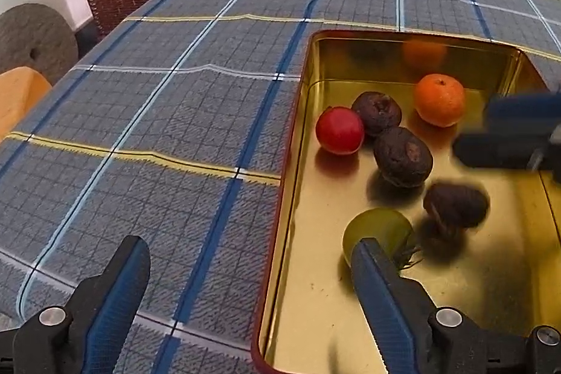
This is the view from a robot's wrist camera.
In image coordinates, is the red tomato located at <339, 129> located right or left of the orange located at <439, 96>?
Left.
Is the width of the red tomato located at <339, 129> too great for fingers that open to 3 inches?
No.
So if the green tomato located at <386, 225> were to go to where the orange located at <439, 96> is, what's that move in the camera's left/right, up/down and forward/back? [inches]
Right 2.6 inches, up 2.8 inches and forward 2.6 inches.
